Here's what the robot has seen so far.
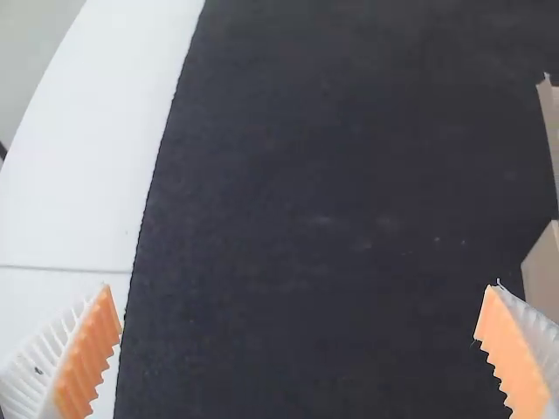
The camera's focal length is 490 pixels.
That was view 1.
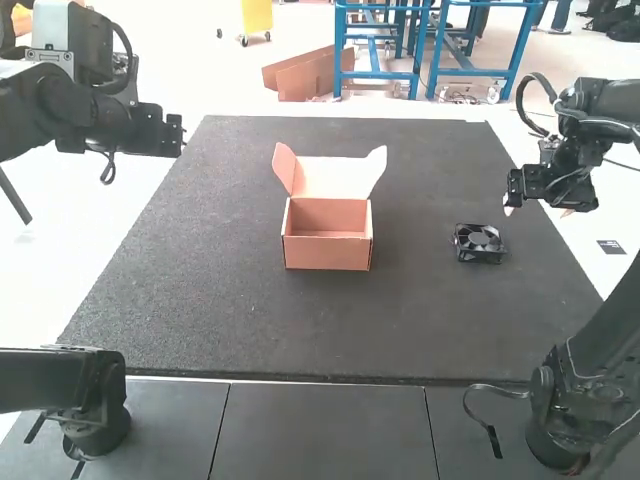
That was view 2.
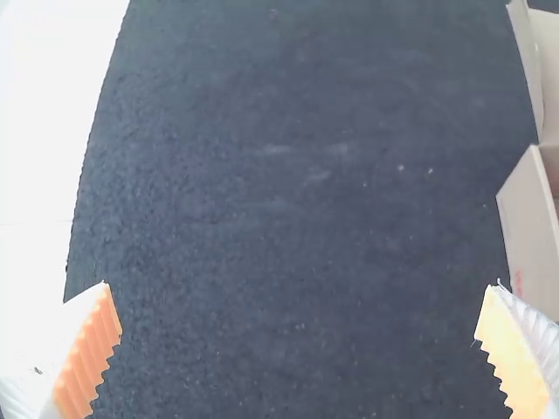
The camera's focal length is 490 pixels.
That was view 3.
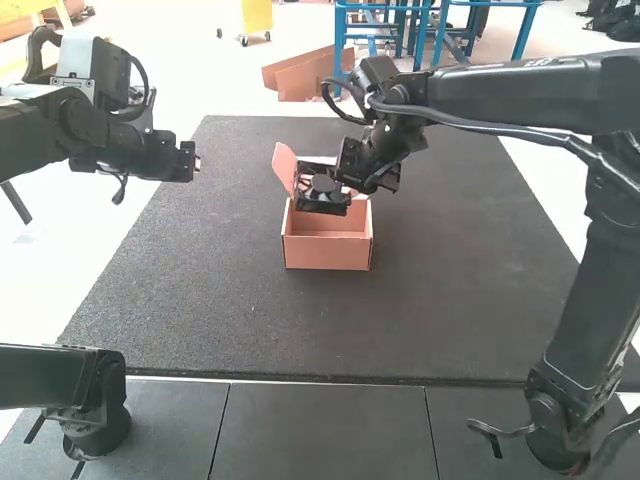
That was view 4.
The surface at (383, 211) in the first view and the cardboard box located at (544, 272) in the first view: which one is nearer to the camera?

Going with the cardboard box located at (544, 272) in the first view.

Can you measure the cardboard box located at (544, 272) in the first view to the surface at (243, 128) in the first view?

I get 13.5 inches.

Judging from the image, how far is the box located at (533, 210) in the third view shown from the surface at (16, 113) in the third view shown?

Roughly 21.2 inches in a straight line.

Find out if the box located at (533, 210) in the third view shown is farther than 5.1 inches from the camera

yes

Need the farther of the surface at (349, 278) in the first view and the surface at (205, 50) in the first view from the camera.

The surface at (205, 50) in the first view, it's more distant.

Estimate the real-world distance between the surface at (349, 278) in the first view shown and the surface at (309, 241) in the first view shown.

They're about 2.0 inches apart.

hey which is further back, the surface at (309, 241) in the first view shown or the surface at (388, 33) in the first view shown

It would be the surface at (388, 33) in the first view shown.

